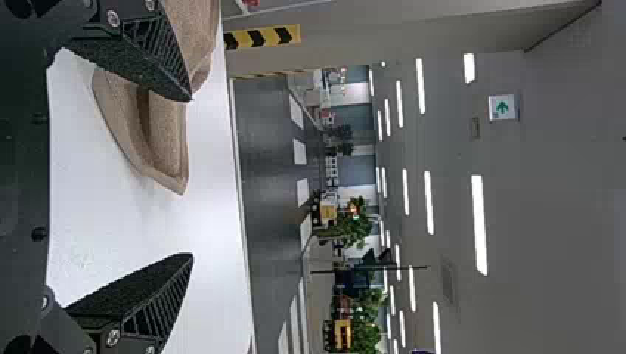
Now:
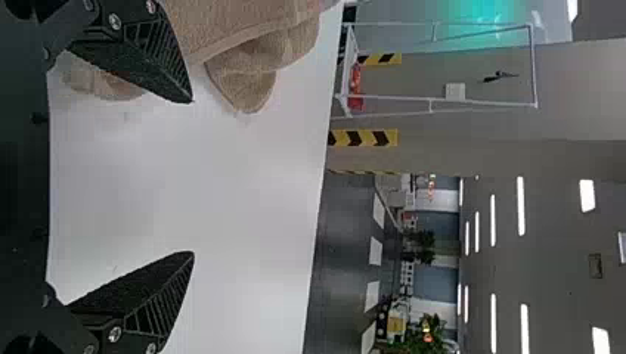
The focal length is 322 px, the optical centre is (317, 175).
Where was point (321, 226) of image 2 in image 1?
[242, 136]
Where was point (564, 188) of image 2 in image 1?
[453, 63]
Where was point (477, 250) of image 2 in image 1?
[389, 134]
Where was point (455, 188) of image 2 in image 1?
[365, 79]
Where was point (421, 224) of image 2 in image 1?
[338, 120]
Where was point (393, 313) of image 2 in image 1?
[324, 203]
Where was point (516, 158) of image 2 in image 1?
[409, 40]
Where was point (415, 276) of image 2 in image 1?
[339, 168]
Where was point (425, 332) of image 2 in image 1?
[353, 212]
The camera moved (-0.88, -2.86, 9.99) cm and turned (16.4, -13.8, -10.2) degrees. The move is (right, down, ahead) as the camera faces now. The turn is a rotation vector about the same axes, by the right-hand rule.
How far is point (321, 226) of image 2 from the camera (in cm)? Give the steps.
In image 1: (242, 136)
Lens distortion: small
With the camera's turn undone = (242, 136) rotated by (-16.4, 13.8, 10.2) degrees = (321, 223)
Parallax in y = 223 − 226 = -3 px, too small to triangulate
Estimated depth ≈ 341.3 cm
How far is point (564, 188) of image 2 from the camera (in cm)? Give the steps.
In image 1: (453, 63)
Lens distortion: small
With the camera's turn undone = (453, 63) rotated by (-16.4, 13.8, 10.2) degrees = (559, 185)
Parallax in x = 559 − 564 = -5 px, too small to triangulate
Estimated depth ≈ 407.0 cm
